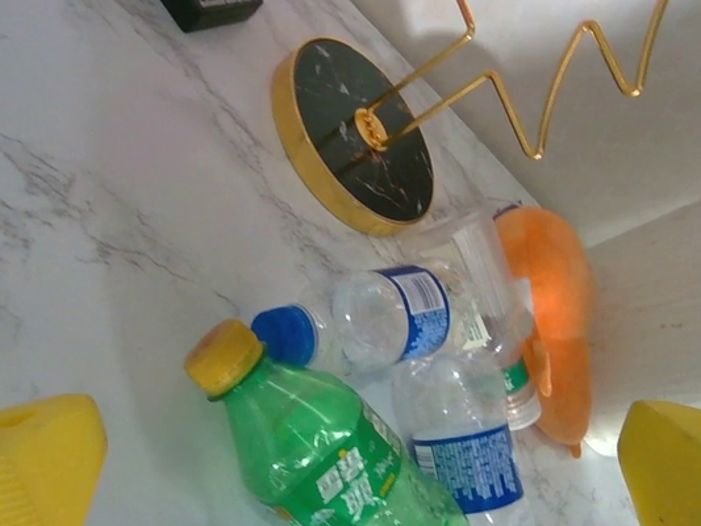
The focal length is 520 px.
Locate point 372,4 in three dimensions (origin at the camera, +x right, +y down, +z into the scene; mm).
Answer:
(21, -247, 489)

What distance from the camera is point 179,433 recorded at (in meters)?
0.218

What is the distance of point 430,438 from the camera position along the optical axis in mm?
291

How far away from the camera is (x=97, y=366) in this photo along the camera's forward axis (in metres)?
0.204

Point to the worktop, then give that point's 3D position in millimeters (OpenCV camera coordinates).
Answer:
[83, 254], at (-112, -4, 215)

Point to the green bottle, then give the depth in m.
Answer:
(338, 471), 0.203 m

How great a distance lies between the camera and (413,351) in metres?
0.284

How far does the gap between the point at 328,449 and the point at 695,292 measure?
0.371 m

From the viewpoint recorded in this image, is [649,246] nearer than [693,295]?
No

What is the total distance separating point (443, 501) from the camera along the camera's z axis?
0.235 meters

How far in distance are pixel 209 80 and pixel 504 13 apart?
317 mm

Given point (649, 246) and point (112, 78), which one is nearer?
point (112, 78)

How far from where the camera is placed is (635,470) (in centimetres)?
9.2

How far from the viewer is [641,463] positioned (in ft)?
0.296

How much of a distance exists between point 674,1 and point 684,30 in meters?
0.035

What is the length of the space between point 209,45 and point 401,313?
7.93 inches

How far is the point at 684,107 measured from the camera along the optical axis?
541mm

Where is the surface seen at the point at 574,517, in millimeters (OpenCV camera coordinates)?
(195, 222, 443)
